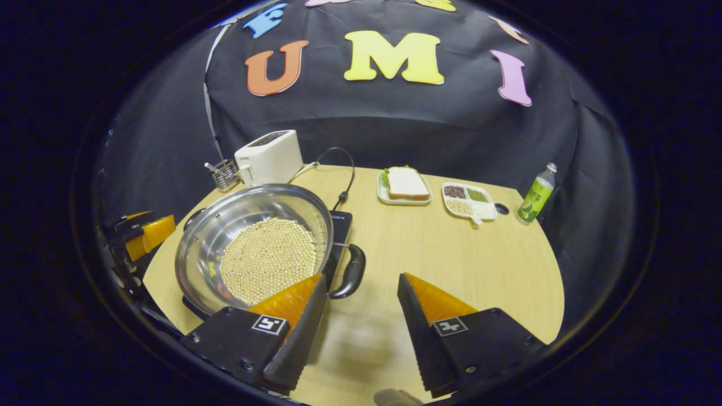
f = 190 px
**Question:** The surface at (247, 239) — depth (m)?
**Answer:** approximately 0.275 m

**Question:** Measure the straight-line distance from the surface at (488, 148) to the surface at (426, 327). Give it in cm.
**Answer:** approximately 77.7 cm

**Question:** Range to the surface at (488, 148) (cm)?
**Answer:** approximately 57.6 cm

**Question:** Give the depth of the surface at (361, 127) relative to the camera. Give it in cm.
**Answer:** approximately 63.7 cm

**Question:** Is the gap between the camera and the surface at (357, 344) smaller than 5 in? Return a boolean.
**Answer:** false

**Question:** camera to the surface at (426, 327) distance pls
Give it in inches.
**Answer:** approximately 2.8 in

